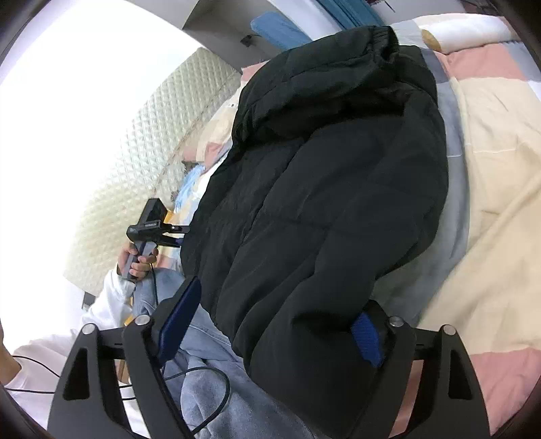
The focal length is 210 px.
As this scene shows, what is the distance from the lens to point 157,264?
0.785 m

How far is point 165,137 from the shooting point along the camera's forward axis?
40.75 inches

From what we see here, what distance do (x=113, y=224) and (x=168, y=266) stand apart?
23.25 inches

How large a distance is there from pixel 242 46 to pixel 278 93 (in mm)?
1535

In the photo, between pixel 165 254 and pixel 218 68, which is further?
pixel 218 68

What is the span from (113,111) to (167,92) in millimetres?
366

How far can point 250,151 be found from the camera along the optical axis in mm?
509

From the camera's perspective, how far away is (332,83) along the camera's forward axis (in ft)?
0.762

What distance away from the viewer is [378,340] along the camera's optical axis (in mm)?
67

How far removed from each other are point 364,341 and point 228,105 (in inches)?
42.94

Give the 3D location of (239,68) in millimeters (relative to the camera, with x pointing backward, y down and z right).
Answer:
(-1229, -1156, -206)

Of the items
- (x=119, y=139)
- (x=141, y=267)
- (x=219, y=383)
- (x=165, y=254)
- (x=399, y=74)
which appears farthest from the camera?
(x=119, y=139)

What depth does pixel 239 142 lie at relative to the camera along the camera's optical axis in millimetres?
488

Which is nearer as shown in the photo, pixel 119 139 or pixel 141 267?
pixel 141 267

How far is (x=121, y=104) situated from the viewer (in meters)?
0.882

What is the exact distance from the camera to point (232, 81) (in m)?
1.193

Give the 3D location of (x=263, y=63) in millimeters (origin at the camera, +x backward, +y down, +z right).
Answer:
(-945, -920, -21)
